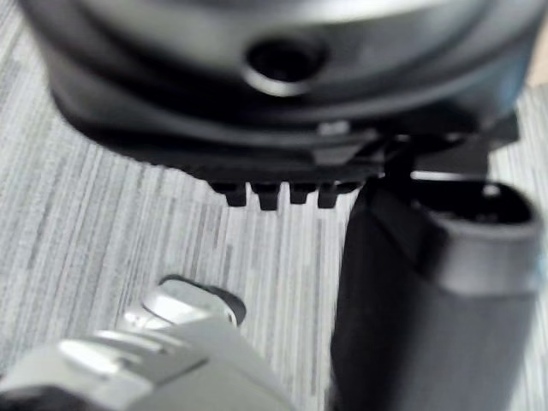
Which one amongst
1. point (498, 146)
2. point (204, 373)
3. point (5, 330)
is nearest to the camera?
point (498, 146)

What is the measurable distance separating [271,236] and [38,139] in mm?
509

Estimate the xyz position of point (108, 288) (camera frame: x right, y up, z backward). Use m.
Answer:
(-0.345, -0.129, -0.502)

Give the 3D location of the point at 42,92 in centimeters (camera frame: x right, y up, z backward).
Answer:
(-47.7, 25.5, -49.3)

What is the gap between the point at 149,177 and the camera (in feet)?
1.818

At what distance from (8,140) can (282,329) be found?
0.683 meters

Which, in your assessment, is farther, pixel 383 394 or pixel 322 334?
pixel 322 334

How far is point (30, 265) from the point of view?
0.458 m

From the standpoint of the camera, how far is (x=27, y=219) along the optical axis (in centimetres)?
46.4

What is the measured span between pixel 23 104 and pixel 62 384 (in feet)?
1.995

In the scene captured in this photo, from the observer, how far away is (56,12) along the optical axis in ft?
0.107

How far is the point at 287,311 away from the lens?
64.8 centimetres

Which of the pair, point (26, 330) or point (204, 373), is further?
point (26, 330)

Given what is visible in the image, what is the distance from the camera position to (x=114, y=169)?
0.529m

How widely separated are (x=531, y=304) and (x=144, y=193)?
2.015ft

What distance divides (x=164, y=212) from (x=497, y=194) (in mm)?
597

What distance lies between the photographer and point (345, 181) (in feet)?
0.213

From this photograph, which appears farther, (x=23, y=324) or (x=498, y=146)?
(x=23, y=324)

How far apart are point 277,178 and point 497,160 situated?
148.1 cm

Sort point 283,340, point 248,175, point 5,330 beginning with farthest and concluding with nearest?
point 283,340 > point 5,330 > point 248,175

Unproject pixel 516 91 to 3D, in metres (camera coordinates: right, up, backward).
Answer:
(0.039, 0.022, -0.042)

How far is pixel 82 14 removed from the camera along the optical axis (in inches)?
1.25

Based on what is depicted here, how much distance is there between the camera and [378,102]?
0.040 m
